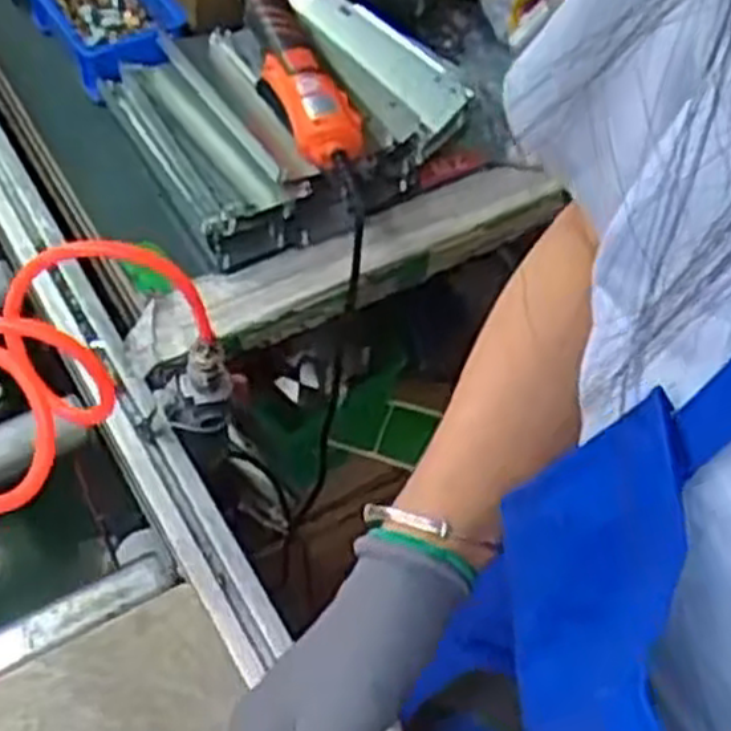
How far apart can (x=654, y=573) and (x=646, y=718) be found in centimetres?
5.5

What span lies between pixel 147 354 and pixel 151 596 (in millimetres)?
178

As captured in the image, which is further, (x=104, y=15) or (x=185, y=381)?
(x=104, y=15)

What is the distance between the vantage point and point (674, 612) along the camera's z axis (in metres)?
0.304

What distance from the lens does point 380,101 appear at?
32.70 inches

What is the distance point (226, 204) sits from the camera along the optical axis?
768 millimetres

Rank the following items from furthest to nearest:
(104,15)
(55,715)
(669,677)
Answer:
(104,15) → (55,715) → (669,677)

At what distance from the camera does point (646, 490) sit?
30.0cm

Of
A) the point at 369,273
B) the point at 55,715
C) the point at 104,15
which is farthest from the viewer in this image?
the point at 104,15

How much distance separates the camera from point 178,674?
64.0 centimetres

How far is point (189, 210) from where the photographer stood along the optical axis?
31.13 inches

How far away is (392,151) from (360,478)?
44.7cm

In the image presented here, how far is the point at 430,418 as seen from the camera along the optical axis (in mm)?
1196

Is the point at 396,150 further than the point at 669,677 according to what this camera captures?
Yes

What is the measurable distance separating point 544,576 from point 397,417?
2.738ft

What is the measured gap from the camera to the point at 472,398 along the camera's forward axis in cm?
47.3

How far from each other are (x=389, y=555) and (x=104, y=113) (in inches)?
23.12

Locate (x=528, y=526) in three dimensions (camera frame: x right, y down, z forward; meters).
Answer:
(0.055, 0.055, 0.351)

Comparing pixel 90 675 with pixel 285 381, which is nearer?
pixel 90 675

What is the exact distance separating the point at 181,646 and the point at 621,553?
0.407 metres

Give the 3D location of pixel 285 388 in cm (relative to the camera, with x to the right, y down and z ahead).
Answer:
(-8.8, 2.5, 112.2)

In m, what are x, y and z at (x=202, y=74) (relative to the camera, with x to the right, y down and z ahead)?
(-0.136, -0.241, 0.862)

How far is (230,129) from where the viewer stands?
82.1 cm
